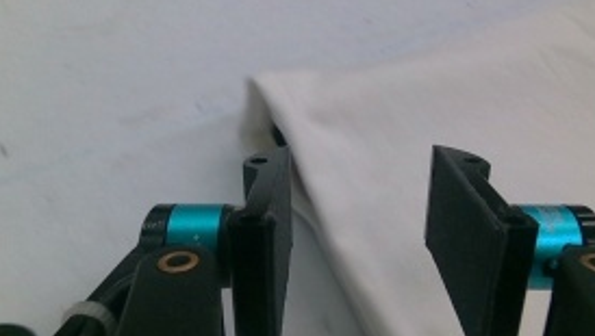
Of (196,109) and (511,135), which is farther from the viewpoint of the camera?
(511,135)

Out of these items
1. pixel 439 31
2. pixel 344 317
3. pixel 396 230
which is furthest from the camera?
pixel 439 31

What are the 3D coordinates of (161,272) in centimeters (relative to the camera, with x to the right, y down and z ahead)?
(-2.0, 1.6, 7.1)

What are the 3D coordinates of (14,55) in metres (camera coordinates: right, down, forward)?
(-0.105, -0.042, 0.180)

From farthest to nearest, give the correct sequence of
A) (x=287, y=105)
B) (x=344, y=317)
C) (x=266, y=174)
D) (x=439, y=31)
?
1. (x=439, y=31)
2. (x=287, y=105)
3. (x=344, y=317)
4. (x=266, y=174)

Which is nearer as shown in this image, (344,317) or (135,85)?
(344,317)

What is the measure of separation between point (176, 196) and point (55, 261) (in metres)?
0.040

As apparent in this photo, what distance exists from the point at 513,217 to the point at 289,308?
3.18 inches

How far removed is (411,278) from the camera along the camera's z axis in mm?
154

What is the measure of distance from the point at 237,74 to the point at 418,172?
8.4cm

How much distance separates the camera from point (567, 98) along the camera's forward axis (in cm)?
23.9

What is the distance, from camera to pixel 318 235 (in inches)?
6.21

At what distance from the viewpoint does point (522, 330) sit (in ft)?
0.487

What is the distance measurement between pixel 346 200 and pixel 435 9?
15.3 cm

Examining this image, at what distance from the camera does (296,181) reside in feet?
0.563

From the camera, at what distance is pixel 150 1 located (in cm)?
21.7

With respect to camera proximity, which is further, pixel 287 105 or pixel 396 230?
pixel 287 105

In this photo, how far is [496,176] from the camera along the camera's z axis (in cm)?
19.2

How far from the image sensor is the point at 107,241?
142 mm

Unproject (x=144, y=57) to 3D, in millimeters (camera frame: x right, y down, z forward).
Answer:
(-61, -44, 193)

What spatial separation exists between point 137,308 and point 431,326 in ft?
0.355

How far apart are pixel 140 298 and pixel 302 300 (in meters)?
0.084

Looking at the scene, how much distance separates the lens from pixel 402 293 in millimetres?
150
